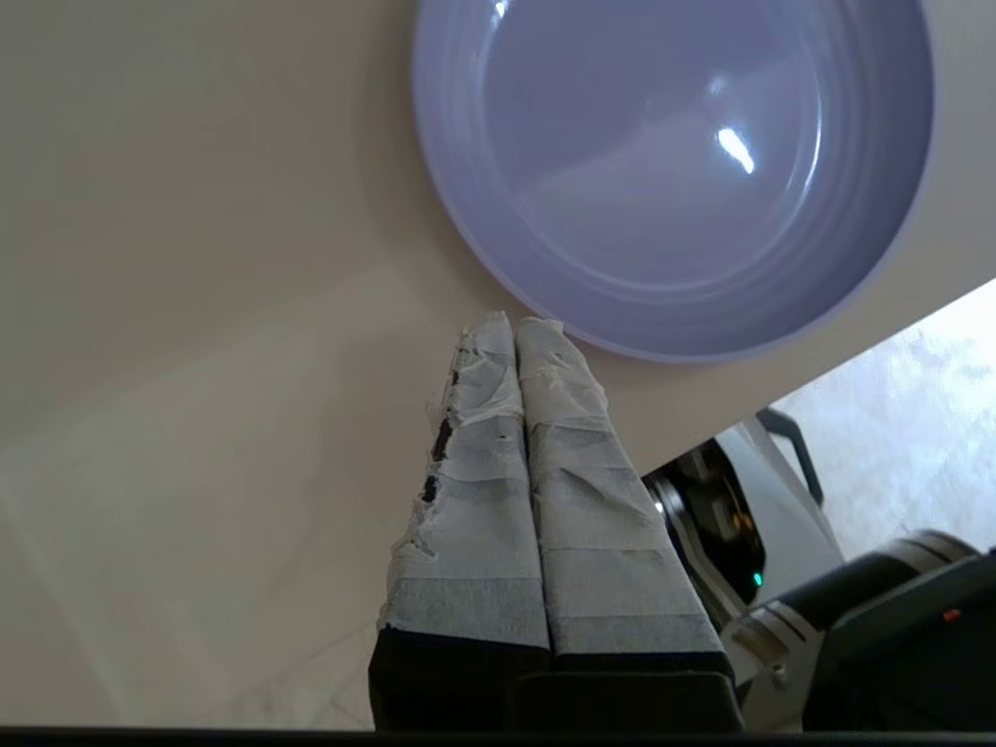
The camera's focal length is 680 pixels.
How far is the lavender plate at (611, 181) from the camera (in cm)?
26.0
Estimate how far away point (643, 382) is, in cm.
27.4
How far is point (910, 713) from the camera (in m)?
0.359
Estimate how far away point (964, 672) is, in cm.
36.1
